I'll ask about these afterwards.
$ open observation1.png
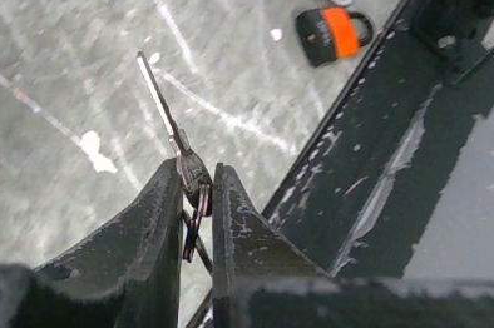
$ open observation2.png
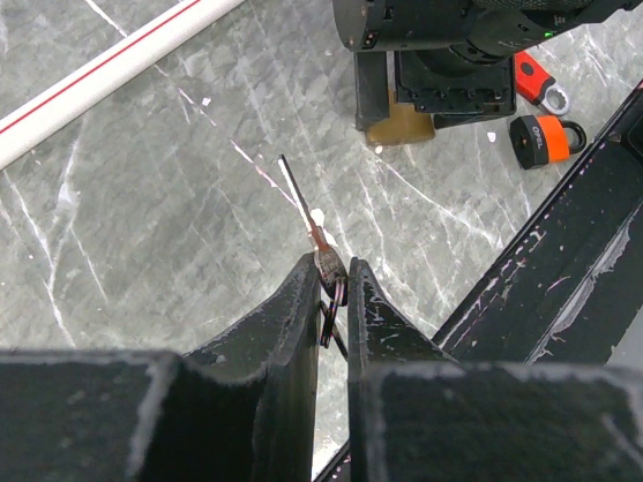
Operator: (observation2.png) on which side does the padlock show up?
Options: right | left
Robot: right
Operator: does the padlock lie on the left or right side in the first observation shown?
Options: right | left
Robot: right
